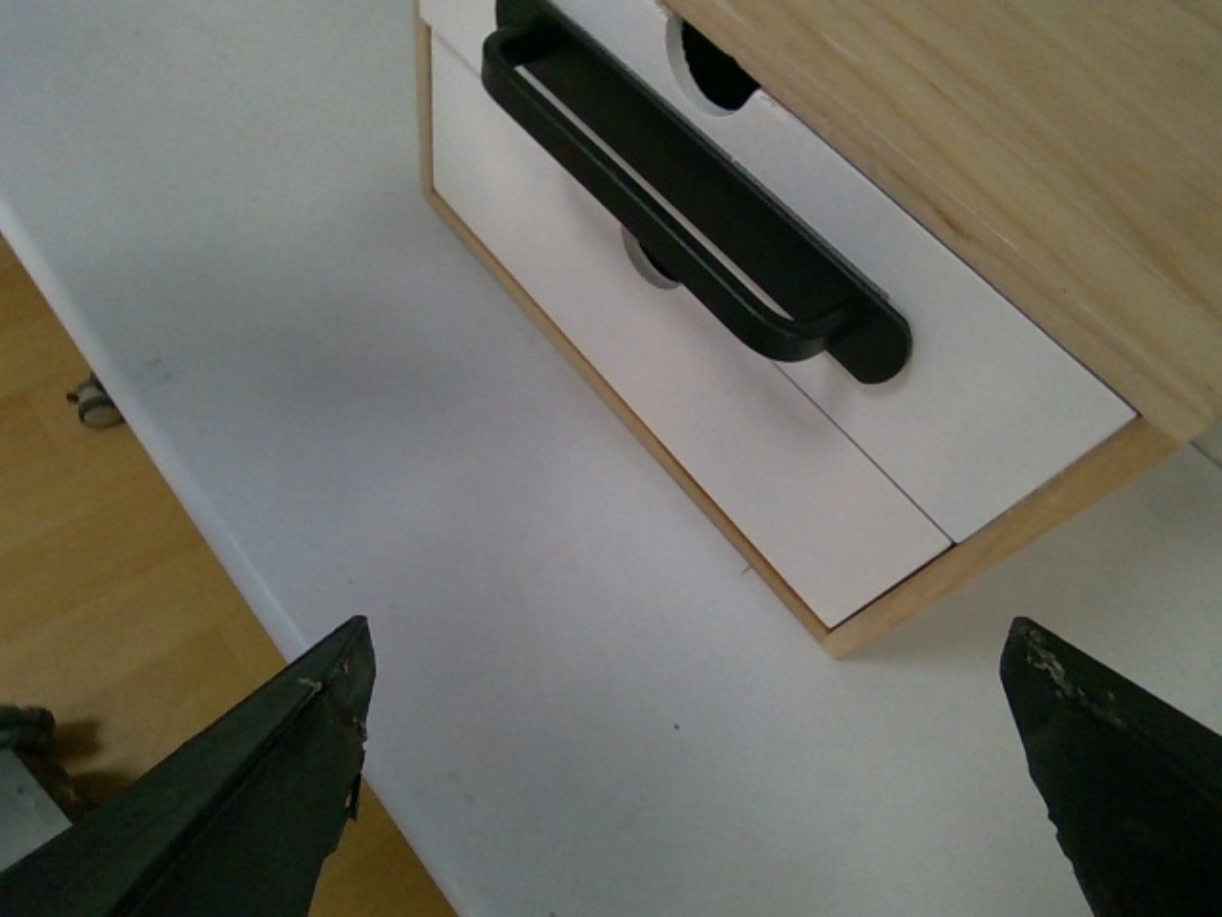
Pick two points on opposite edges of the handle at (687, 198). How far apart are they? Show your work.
True size ≈ 4.2 cm
Endpoints: (646, 247), (726, 155)
Size in the image = √((726 - 646)² + (247 - 155)²) = 122 px
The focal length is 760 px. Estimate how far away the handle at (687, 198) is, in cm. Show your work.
Distance from the camera = focal length × true size / size in the image = 760 × 4.2 / 122 = 26.2 cm
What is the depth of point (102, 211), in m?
0.411
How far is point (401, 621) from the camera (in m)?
0.331
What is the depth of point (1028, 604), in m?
0.396
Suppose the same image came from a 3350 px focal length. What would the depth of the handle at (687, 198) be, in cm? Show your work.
Distance from the camera = focal length × true size / size in the image = 3350 × 4.2 / 122 = 115.3 cm
